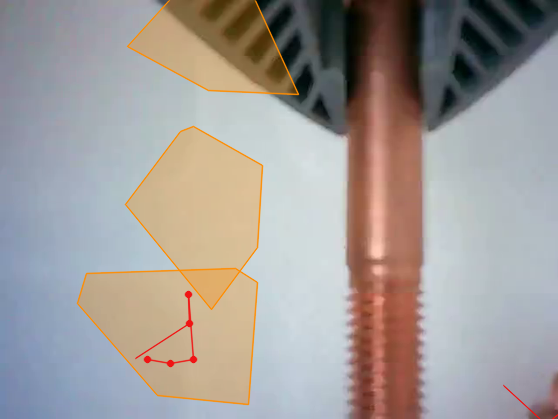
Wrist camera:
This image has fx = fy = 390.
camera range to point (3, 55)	18 cm
